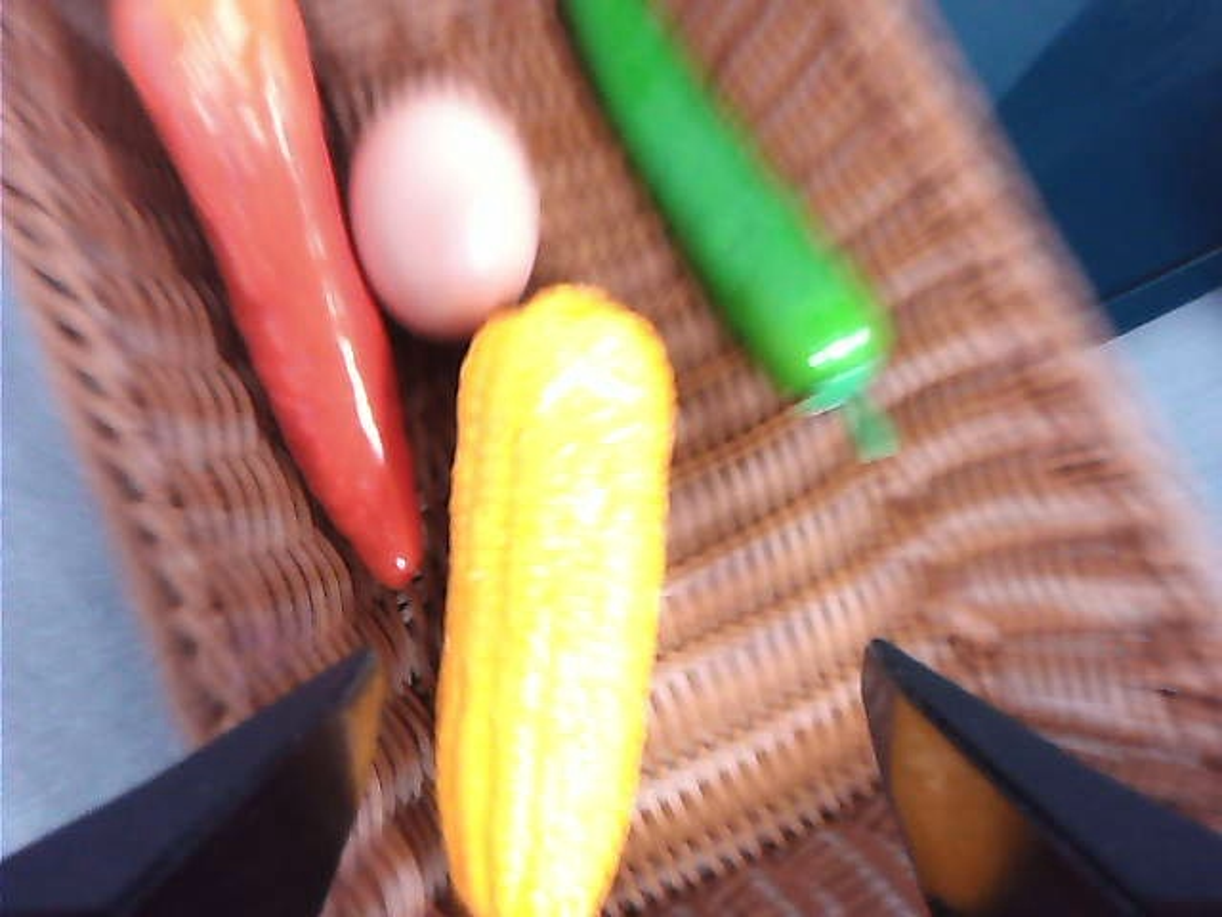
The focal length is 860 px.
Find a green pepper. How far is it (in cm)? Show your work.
Pixel: (787, 291)
Edge pixels: (688, 254), (782, 182)
Apparent span = √((782 − 688)² + (254 − 182)²) = 118 px
Real span ≈ 2.9 cm
Depth = focal length × real span / apparent span = 860 × 2.9 / 118 = 21.1 cm
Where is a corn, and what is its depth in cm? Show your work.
Pixel: (566, 390)
Edge pixels: (449, 596), (656, 610)
Apparent span = √((656 − 449)² + (610 − 596)²) = 207 px
Real span ≈ 4.3 cm
Depth = focal length × real span / apparent span = 860 × 4.3 / 207 = 17.9 cm
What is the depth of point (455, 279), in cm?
19.8
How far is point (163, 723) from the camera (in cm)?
21.5
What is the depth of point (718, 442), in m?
0.228
